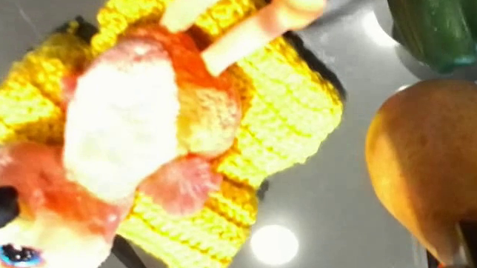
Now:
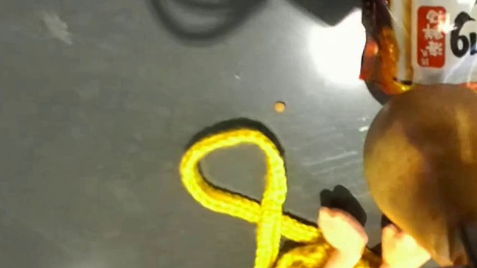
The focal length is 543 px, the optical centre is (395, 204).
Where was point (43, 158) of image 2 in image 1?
out of view
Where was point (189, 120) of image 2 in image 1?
out of view
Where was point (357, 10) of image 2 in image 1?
out of view
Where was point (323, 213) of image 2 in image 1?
out of view
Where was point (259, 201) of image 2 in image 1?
out of view
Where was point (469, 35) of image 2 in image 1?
out of view
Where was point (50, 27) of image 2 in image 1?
out of view
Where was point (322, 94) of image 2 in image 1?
out of view
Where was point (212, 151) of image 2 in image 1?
out of view
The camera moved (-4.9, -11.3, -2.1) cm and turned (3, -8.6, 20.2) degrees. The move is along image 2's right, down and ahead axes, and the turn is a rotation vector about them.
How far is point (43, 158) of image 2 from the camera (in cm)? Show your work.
Match in image 1: out of view, so can't triangulate
Depth: about 32.5 cm
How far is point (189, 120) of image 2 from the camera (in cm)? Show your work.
Match in image 1: out of view, so can't triangulate
Depth: about 32.1 cm
